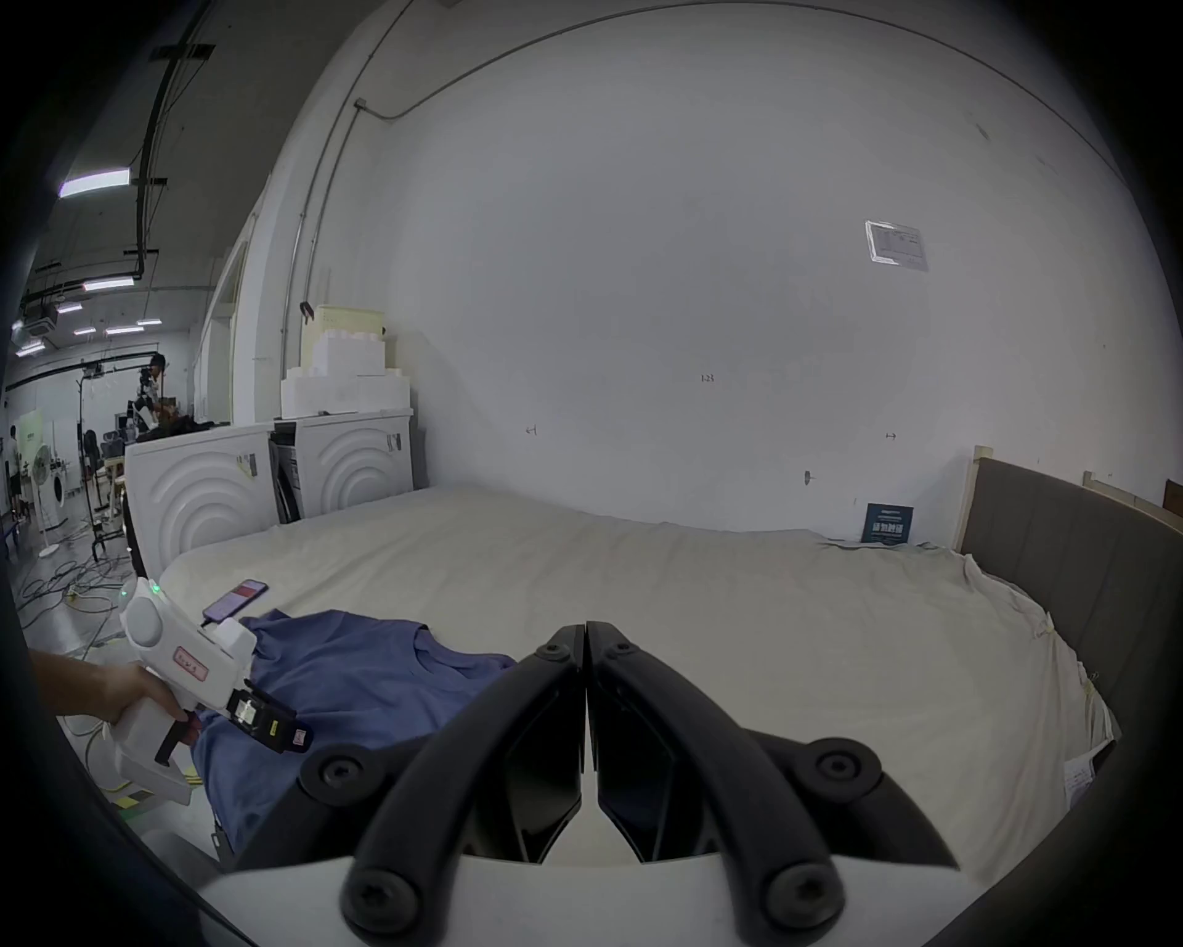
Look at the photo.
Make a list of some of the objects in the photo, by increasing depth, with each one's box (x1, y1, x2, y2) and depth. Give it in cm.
- dark blue card: [861, 504, 914, 544], 85.6 cm
- white foam block: [281, 373, 329, 419], 96.9 cm
- white washing machine: [273, 409, 413, 519], 107.6 cm
- white foam block: [311, 330, 386, 377], 108.7 cm
- white foam block: [323, 375, 360, 414], 114.3 cm
- white foam block: [357, 369, 410, 412], 136.8 cm

